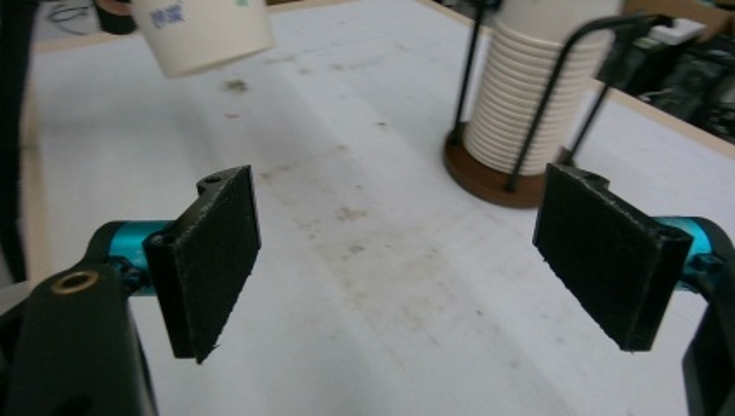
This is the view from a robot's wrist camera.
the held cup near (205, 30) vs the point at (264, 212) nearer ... The held cup near (205, 30).
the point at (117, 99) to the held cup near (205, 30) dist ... 24.6 centimeters.
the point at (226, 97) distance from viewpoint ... 36.4 centimeters.
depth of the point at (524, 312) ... 21.4 centimeters.
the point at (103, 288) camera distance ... 6.3 centimeters.
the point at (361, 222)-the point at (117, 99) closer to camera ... The point at (361, 222).
